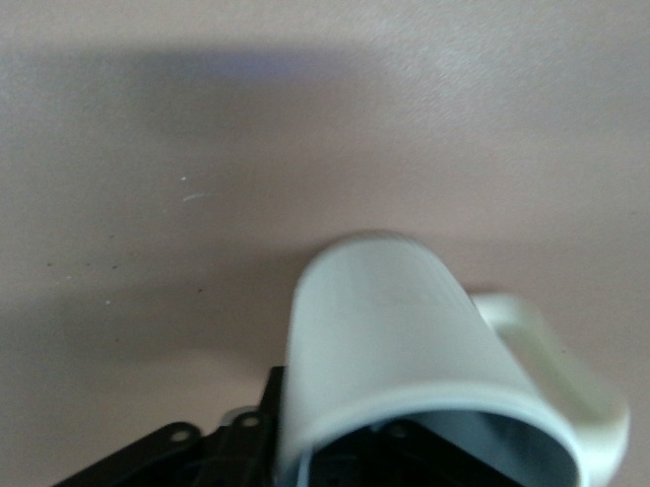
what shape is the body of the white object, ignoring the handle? It's a hollow cylinder, open at the near end.
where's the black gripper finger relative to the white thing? partly inside its open end
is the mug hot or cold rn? Can't tell its temperature from a photo.
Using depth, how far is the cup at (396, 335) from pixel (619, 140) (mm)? 126 millimeters.
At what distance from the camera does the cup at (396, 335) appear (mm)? 125 millimeters.
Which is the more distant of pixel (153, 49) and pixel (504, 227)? Pixel (504, 227).
